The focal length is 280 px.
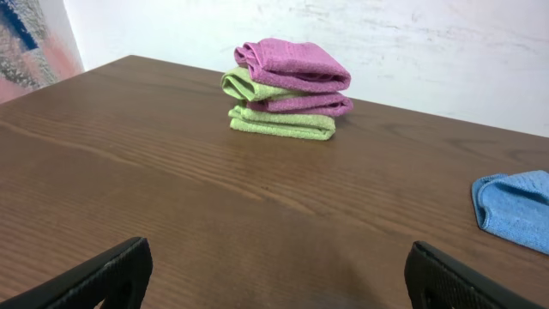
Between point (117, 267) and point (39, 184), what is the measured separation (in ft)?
1.060

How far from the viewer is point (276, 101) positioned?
1.291 ft

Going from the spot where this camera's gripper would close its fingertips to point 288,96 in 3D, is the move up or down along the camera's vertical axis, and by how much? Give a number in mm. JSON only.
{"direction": "up", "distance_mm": 116}

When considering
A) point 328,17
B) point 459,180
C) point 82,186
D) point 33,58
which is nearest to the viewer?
point 82,186

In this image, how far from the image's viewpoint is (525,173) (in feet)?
1.185

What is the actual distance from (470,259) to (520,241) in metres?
0.069

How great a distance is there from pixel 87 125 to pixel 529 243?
1.919 feet

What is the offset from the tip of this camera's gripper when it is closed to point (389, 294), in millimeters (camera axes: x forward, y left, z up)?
(147, -100, -89)

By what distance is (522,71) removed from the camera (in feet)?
1.689

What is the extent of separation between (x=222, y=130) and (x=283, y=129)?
0.096m

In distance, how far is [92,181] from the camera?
322 millimetres

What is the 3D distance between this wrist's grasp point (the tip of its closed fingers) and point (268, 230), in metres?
0.198

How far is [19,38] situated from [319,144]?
65.7 centimetres

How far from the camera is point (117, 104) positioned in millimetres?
476

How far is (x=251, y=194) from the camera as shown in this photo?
1.076 ft

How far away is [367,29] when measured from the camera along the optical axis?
1.822ft

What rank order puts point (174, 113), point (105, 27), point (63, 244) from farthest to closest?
point (105, 27) → point (174, 113) → point (63, 244)

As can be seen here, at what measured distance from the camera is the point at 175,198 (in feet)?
1.025

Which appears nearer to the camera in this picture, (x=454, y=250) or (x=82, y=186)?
(x=454, y=250)

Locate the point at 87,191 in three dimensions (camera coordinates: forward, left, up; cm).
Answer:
(30.8, 21.1, -4.1)

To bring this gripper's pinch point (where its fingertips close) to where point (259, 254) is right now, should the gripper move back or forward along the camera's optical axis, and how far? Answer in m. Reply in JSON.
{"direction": "forward", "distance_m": 0.168}

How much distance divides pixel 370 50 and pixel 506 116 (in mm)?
305

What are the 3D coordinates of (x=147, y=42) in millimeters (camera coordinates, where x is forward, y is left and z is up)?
(692, 323, 281)

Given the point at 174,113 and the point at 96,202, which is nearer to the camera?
the point at 96,202

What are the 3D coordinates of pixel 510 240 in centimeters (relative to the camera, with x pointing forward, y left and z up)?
(30.3, -25.7, -9.4)

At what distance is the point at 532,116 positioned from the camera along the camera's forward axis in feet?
1.783

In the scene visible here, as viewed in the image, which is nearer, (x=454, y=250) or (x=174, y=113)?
(x=454, y=250)
